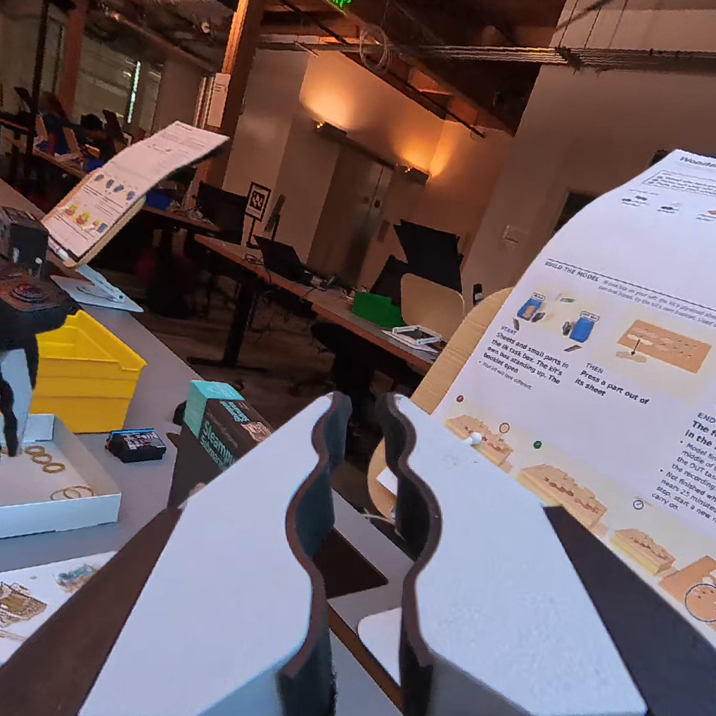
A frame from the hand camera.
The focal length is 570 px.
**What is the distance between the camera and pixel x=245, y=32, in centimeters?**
546.8

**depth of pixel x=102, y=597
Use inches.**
3.0

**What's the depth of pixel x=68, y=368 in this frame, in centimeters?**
66.6

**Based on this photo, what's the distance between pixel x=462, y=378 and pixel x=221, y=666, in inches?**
17.7

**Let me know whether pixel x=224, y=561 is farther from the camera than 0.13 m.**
no

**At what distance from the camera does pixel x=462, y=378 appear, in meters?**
0.499

